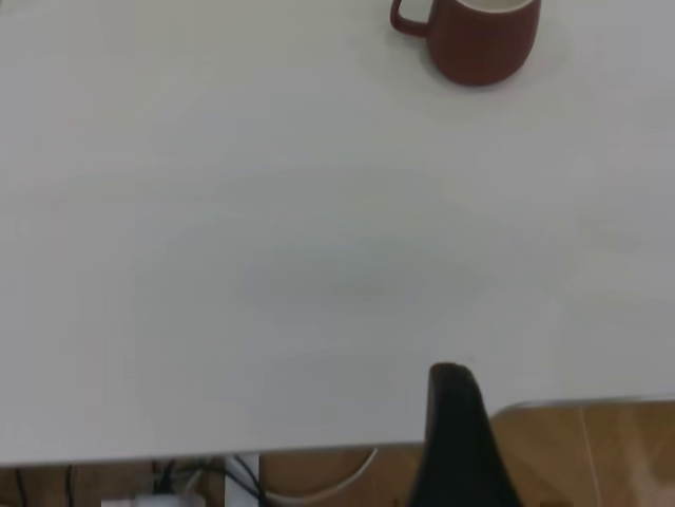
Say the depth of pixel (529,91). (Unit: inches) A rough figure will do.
23 inches
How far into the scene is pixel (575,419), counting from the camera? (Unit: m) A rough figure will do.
1.42 meters
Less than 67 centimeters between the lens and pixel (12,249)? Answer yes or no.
Yes
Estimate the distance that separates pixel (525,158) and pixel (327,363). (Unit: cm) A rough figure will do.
24 centimeters
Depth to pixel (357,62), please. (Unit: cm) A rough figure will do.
59 centimeters
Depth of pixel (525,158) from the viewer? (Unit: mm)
548 millimeters
